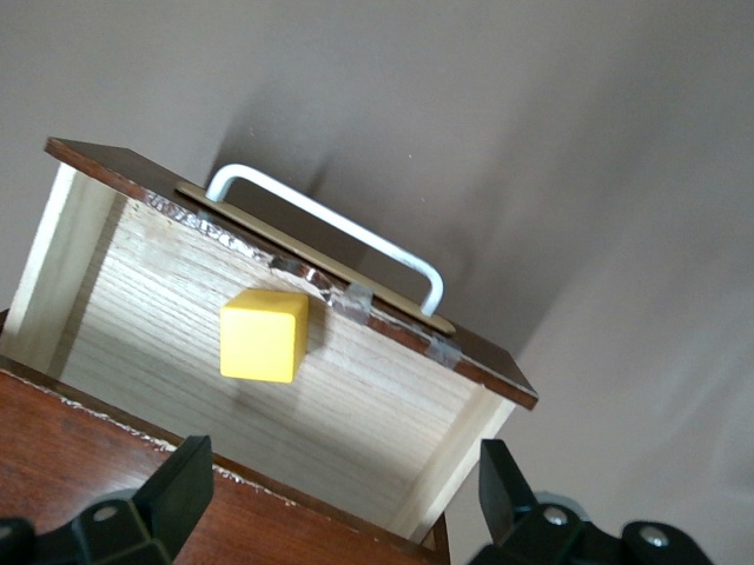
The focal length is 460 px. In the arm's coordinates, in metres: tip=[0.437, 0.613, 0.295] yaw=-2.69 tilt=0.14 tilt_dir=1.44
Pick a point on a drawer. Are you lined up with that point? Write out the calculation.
Drawer: pixel (389, 437)
Going straight down, the gripper lands at: (390, 273)
Gap right in the image: about 0.004 m
Gap up in the image: about -0.110 m
Image right, in the arm's axes = (cos(yaw), sin(yaw)) = (cos(-2.69), sin(-2.69)) = (-0.900, -0.436)
Image up, in the arm's axes = (-sin(yaw), cos(yaw)) = (0.436, -0.900)
Move = gap right * image right + gap up * image up = 0.004 * (-0.900, -0.436) + (-0.110) * (0.436, -0.900) = (-0.052, 0.097) m
New position = tip + move = (0.437, 0.613) + (-0.052, 0.097) = (0.385, 0.710) m
Length of the move = sqrt((-0.052)^2 + 0.097^2) = 0.110 m
Lined up (within 0.02 m)? 0.110 >= 0.02, so no
